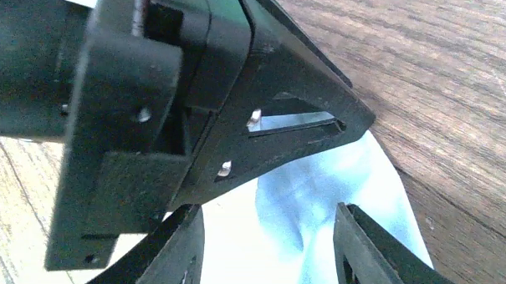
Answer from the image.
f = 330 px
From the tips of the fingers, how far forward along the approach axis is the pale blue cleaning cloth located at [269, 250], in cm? 2.6
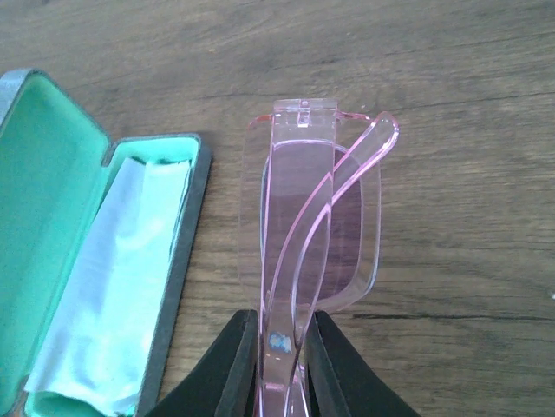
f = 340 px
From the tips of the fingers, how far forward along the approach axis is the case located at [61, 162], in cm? 10.8
